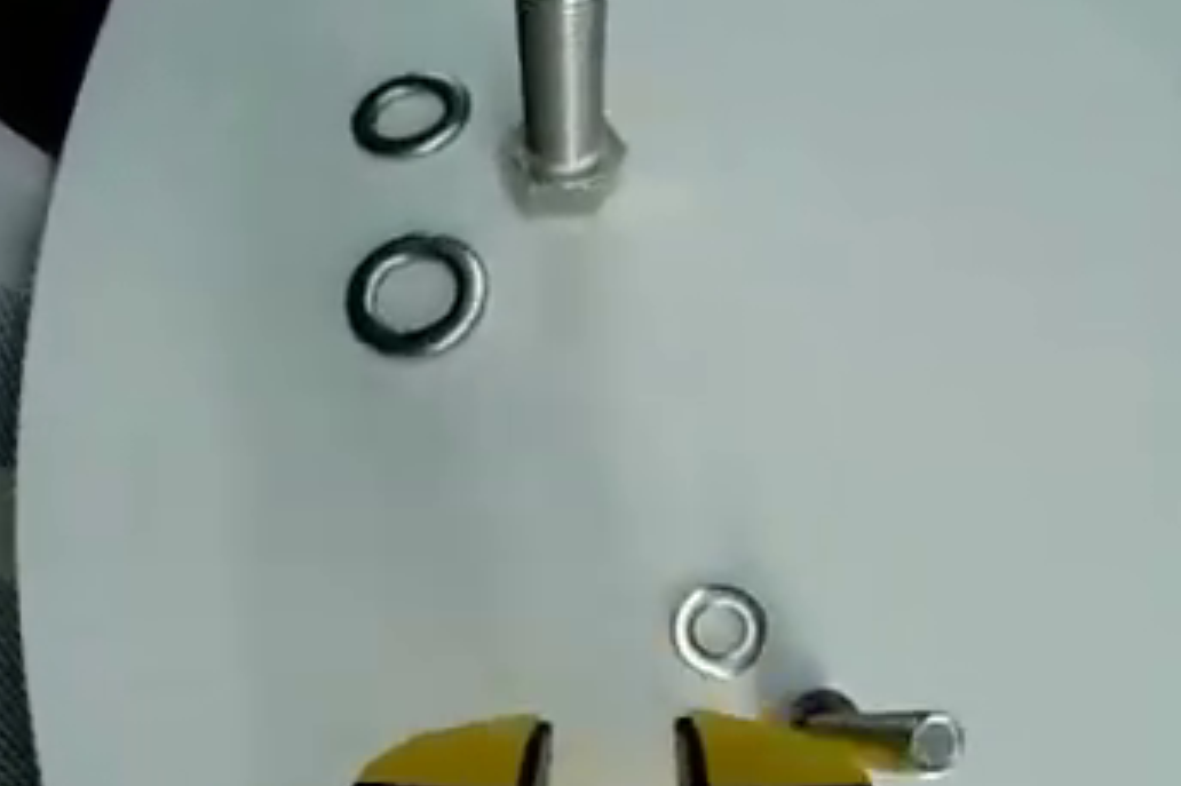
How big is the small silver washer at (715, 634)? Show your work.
Actual size: about 1.9 cm
Edges: (687, 663), (753, 597)
Size in the image = sqrt((753 - 687)^2 + (663 - 597)^2) = 93 px
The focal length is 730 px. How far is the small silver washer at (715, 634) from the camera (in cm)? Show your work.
Depth = focal length * actual size / size in the image = 730 * 1.9 / 93 = 14.9 cm
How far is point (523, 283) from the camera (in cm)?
17.7
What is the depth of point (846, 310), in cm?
17.5
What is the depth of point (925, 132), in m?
0.203
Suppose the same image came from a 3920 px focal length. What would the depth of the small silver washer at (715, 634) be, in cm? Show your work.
Depth = focal length * actual size / size in the image = 3920 * 1.9 / 93 = 80.1 cm
